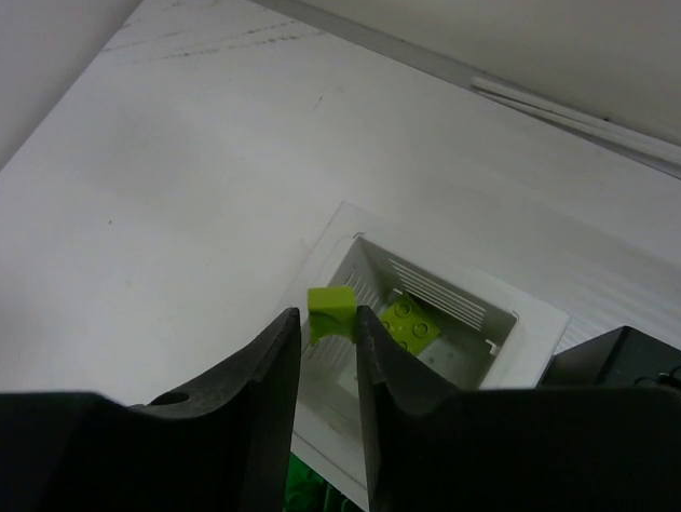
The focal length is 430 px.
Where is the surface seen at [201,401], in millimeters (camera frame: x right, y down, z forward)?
(-24, 24, 72)

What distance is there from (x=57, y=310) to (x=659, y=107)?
0.511m

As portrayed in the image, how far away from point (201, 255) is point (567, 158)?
11.71 inches

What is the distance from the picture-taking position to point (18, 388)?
0.377 metres

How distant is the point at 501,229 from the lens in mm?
303

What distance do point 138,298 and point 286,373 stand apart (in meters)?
0.302

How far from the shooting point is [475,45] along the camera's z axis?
0.341 meters

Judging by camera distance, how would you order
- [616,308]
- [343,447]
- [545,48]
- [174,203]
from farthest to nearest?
[174,203], [545,48], [616,308], [343,447]

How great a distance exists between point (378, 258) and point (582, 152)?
0.200 meters

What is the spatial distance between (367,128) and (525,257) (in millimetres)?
165

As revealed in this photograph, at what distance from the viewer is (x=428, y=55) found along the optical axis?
371 millimetres

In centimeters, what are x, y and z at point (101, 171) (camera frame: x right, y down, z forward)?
(-24.2, -8.6, 43.1)

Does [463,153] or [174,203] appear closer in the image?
[463,153]

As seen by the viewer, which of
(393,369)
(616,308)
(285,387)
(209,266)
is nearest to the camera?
(393,369)

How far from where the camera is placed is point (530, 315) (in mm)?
161

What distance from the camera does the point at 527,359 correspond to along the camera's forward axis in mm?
156

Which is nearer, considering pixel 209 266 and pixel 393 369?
pixel 393 369

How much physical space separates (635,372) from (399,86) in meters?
0.289

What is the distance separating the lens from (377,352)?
3.93 inches

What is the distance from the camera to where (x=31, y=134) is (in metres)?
0.481

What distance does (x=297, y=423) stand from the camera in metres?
0.171

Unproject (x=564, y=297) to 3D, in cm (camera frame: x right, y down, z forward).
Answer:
(14.7, 2.7, 27.7)
